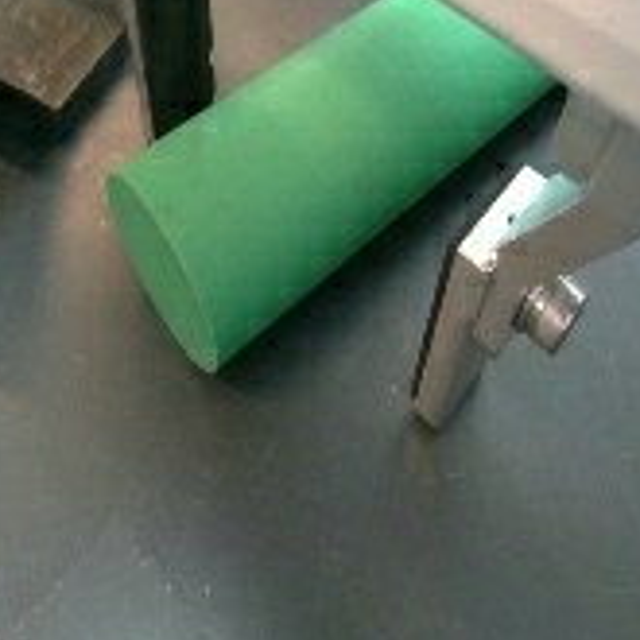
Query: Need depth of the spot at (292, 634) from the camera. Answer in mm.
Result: ~110 mm
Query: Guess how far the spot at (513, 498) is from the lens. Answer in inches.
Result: ~5.0 in
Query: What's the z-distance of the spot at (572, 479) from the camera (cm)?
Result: ~12.9 cm
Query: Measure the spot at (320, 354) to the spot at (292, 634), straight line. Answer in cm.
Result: ~4.7 cm
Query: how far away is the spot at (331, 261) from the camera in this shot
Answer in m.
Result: ~0.135 m
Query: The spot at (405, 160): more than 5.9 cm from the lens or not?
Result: yes
